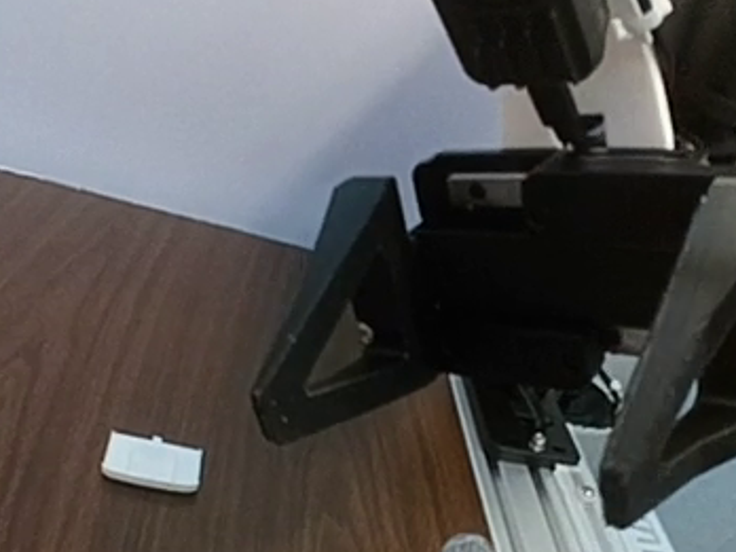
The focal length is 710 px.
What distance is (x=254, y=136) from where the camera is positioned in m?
0.652

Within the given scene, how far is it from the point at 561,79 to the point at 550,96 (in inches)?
0.68

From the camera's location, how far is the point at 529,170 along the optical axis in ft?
0.632

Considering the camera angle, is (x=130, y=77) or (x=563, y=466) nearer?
(x=563, y=466)

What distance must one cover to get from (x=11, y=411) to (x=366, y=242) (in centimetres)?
25.7

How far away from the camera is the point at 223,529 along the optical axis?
1.056ft

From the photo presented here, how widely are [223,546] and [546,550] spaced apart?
0.595 feet

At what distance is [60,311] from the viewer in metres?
0.434

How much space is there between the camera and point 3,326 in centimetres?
40.2

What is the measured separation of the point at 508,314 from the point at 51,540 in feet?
0.732

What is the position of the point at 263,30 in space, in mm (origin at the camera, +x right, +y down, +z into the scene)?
(-97, -220, 614)

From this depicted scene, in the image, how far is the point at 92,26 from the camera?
0.602 m

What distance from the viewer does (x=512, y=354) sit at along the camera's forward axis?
206mm

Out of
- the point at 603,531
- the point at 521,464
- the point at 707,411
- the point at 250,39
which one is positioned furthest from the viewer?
the point at 250,39

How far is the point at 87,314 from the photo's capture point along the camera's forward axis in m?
0.444

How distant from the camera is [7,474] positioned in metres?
0.305

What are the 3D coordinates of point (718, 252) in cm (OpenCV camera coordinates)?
(7.0, -0.5, 13.2)

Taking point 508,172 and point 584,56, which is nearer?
point 584,56

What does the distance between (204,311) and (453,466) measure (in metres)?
0.202

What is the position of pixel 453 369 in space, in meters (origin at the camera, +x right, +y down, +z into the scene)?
(0.027, 0.029, 0.219)

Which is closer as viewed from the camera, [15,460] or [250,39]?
[15,460]

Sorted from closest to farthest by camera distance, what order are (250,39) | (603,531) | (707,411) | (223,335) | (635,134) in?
(707,411) → (635,134) → (603,531) → (223,335) → (250,39)

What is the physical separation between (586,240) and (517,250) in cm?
2.4
